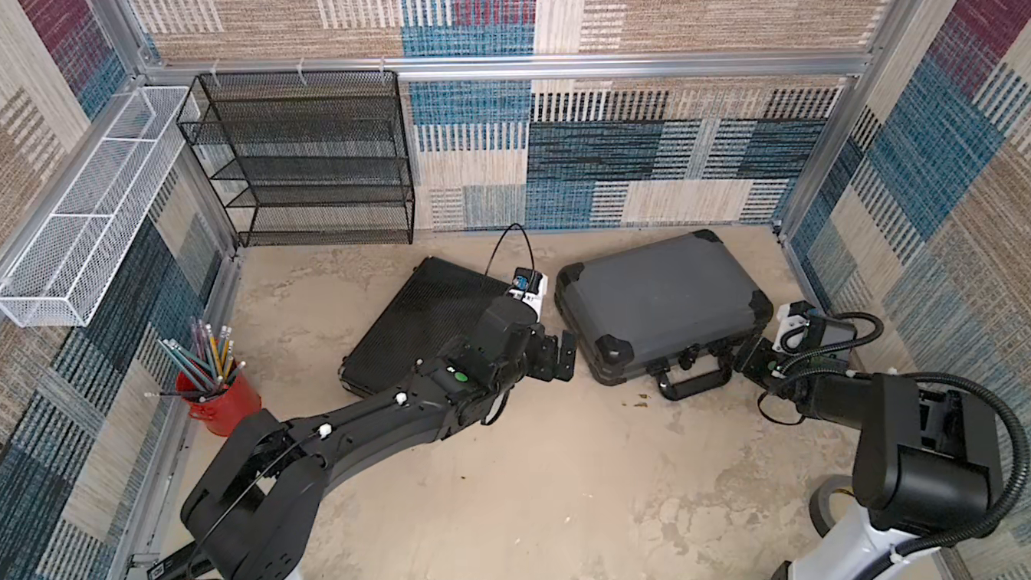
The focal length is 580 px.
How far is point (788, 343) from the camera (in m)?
0.891
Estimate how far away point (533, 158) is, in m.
1.137
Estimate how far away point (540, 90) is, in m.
1.021
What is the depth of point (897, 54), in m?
0.930
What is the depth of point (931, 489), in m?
0.488
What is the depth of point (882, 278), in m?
0.976
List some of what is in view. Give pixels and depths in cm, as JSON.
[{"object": "bundle of coloured pencils", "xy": [218, 368], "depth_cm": 90.2}, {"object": "black stapler", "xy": [198, 558], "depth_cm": 79.7}, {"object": "white wire mesh basket", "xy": [67, 270], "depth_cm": 72.1}, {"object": "black poker set case", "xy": [406, 328], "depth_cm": 102.5}, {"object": "black mesh shelf rack", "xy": [288, 158], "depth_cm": 111.3}]
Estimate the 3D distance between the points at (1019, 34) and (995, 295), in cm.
32.2
